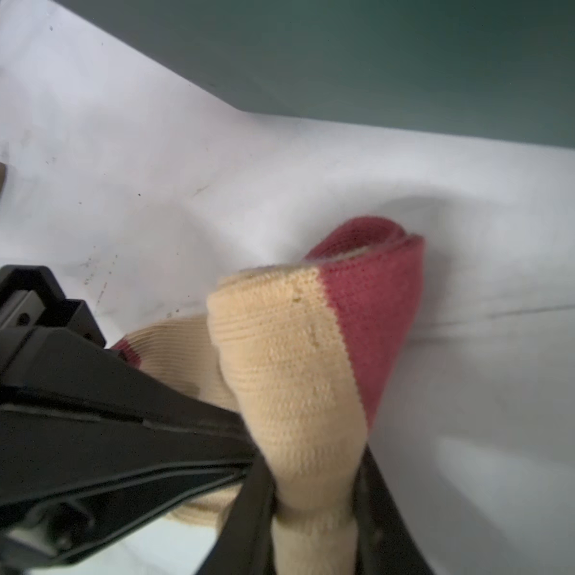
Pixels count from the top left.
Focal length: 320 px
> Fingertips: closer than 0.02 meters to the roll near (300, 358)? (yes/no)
no
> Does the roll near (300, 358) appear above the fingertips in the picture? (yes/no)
yes
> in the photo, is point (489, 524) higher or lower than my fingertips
lower
